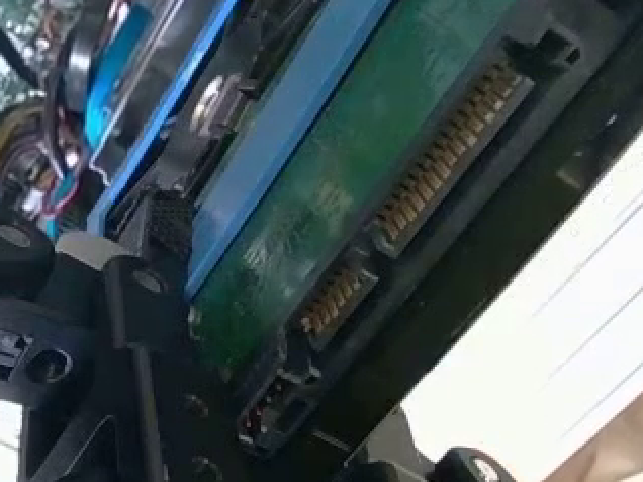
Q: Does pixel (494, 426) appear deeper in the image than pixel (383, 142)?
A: Yes.
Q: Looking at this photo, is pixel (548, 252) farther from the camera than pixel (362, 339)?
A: Yes.
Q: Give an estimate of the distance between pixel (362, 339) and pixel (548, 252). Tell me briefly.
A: About 0.367 metres.
